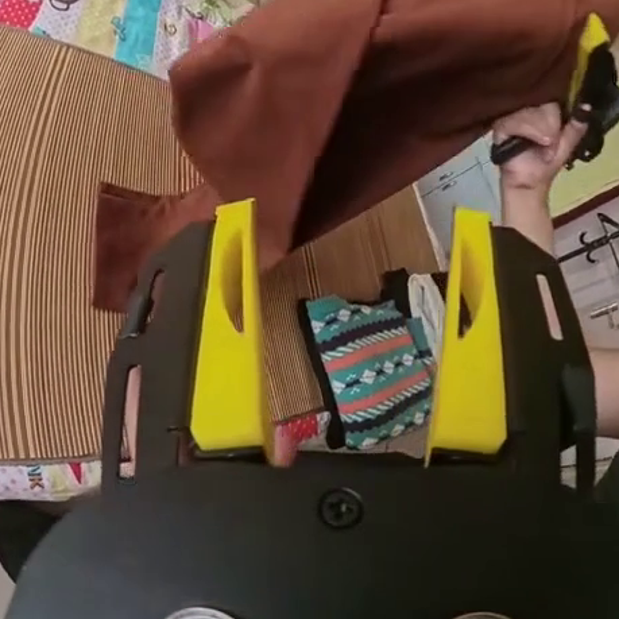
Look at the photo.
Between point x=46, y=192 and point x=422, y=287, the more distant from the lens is point x=422, y=287.
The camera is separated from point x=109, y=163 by 0.91 m.
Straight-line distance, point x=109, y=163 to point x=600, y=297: 3.74 m.
